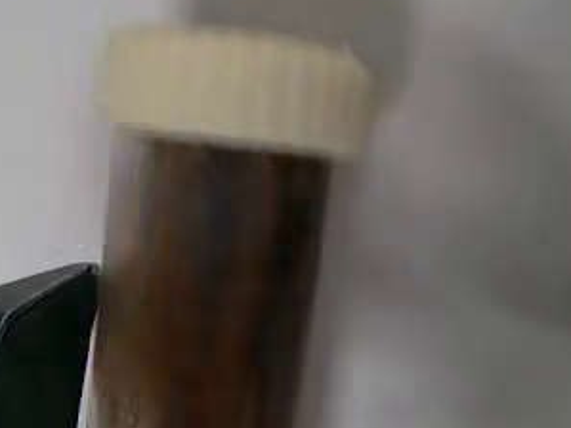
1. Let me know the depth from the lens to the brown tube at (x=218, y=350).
Maybe 0.088 m.
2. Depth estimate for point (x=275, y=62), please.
That's 0.085 m.
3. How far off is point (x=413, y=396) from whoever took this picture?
Its depth is about 0.111 m.
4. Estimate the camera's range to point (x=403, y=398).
Point (x=403, y=398) sits about 0.111 m away.
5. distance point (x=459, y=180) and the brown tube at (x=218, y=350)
Roughly 0.044 m.
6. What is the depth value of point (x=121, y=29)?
Its depth is about 0.117 m.
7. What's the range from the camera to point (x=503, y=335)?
0.108 m, roughly.
